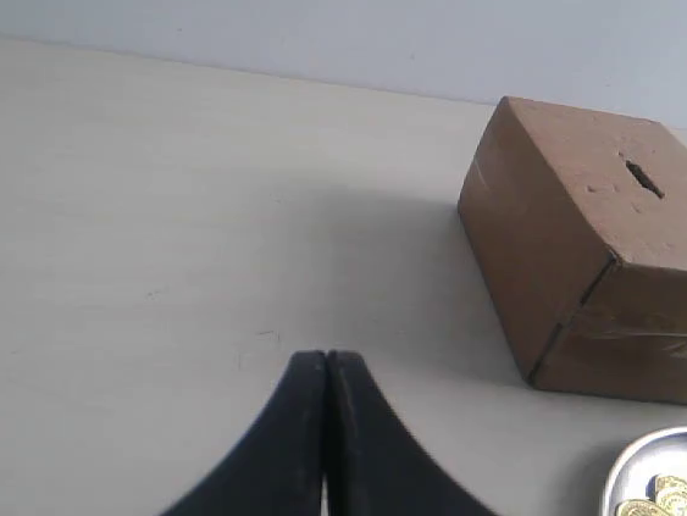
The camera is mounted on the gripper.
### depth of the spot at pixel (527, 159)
0.397 m

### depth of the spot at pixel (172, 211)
0.427 m

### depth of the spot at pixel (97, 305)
0.346 m

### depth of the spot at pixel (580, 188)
0.354 m

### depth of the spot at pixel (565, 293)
0.334 m

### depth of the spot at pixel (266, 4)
0.605 m

